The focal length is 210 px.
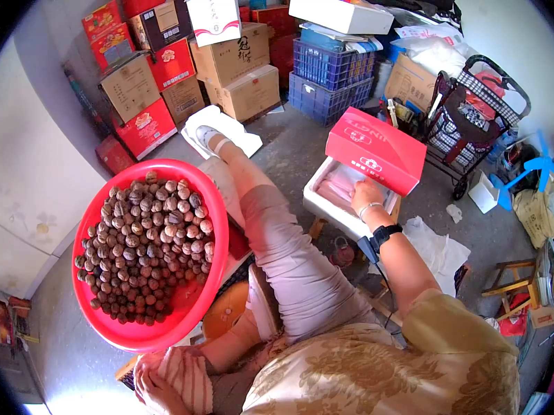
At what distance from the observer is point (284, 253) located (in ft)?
1.589

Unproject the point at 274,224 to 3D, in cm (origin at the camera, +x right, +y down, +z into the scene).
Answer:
(-0.7, 4.2, 52.0)

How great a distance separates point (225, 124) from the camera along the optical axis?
1.215 meters

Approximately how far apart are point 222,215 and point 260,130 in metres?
0.968

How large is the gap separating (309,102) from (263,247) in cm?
108.7

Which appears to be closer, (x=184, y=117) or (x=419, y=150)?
(x=419, y=150)

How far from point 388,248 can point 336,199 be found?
0.695 feet

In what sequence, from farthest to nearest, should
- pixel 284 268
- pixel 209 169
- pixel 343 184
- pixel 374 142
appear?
pixel 209 169 → pixel 343 184 → pixel 374 142 → pixel 284 268

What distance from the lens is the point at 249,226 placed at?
56.7 centimetres

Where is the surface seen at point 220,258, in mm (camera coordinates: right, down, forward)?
(-117, 105, 424)

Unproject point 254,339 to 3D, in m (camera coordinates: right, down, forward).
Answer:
(-0.064, 0.362, 0.502)

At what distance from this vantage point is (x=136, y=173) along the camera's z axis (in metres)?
0.595

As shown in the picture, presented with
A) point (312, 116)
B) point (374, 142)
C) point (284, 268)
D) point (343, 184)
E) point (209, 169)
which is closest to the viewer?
point (284, 268)

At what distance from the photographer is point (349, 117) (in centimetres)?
58.2

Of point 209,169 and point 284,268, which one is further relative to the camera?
point 209,169

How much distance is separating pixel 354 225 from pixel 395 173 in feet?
0.603

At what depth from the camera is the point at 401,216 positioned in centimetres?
108.1

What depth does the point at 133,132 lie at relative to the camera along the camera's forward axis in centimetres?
102.2

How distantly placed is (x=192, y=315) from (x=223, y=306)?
10.86 inches

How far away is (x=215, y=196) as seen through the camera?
498 millimetres

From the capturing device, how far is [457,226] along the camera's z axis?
0.973 m

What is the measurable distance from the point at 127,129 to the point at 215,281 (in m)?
1.116

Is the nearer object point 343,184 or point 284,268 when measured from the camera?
point 284,268
